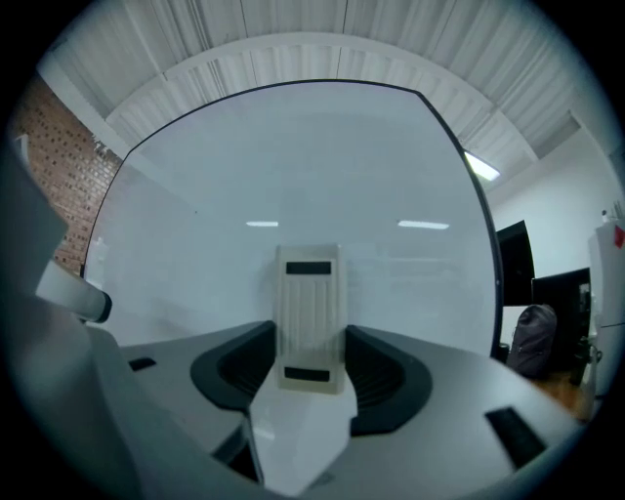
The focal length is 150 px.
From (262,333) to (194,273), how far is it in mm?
139

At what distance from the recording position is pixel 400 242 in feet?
0.496

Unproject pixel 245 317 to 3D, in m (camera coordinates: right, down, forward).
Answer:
(-0.068, 0.075, 0.139)

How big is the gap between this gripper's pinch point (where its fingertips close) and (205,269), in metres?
0.133

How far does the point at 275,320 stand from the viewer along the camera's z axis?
0.294 ft

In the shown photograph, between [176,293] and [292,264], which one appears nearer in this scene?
[292,264]

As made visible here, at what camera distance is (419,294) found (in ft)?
0.437

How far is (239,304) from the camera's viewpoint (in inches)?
5.57

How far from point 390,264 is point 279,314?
0.122 metres

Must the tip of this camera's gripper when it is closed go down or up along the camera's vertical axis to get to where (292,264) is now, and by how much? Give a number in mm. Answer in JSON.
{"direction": "up", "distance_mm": 41}

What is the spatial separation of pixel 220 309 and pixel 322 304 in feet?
0.403

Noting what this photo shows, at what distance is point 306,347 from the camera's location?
85 mm

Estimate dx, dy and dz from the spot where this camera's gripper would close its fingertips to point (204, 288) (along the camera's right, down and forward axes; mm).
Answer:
(-119, -3, 44)

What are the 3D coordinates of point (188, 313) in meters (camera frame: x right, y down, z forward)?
(-0.155, 0.086, 0.148)

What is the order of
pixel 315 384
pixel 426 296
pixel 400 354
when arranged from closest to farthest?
pixel 400 354 < pixel 315 384 < pixel 426 296

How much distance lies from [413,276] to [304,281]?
4.92 inches

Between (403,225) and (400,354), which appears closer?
(400,354)

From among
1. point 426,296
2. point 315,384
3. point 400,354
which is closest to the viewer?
point 400,354

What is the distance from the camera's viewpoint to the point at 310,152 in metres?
0.200

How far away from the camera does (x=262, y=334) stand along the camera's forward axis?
0.254 feet

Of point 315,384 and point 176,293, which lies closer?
point 315,384

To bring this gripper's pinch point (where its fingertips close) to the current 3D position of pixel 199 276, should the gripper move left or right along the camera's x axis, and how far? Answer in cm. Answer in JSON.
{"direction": "left", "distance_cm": 12.9}

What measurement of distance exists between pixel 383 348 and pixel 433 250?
5.81 inches

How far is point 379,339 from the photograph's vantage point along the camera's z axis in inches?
2.59

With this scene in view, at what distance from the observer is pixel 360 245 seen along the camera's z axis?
0.510 feet

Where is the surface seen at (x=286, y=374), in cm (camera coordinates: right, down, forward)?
(-1.6, 8.8, 8.2)

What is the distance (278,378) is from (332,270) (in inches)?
3.40
